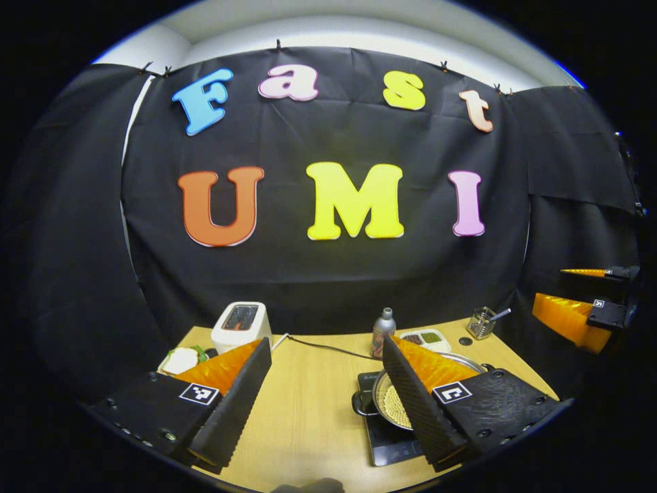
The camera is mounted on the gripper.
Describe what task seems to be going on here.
It looks like a cooking or food preparation task is being set up.
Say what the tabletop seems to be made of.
The tabletop seems to be made of light-coloured wood.
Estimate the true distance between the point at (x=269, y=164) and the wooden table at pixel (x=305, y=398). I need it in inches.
About 29.8 in, straight-line.
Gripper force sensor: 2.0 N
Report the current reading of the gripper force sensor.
The gripper force sensor reads 2.0 N.
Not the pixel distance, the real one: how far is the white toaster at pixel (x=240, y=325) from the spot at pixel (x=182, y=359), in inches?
Looks like 8.6 in.
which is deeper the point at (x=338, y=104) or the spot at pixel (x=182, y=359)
I think the point at (x=338, y=104).
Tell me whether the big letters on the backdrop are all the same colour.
No, they aren't.
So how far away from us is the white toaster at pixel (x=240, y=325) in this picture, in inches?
The depth is 18.6 in.
